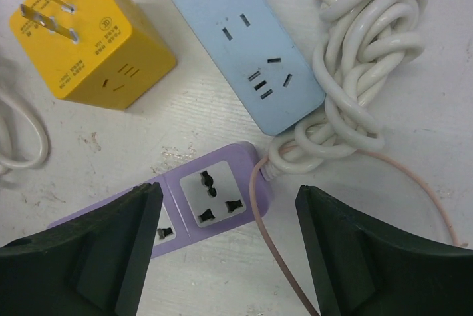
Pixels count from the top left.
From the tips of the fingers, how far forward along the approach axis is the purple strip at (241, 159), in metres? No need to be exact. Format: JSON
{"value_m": 0.03}
